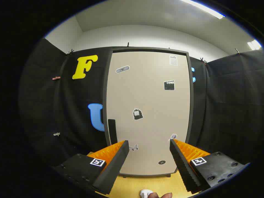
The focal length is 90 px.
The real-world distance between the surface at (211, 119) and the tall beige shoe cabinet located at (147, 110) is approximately 95.9 centimeters.
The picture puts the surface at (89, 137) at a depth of 74.4 centimeters.
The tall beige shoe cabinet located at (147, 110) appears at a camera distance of 33.5 centimeters.
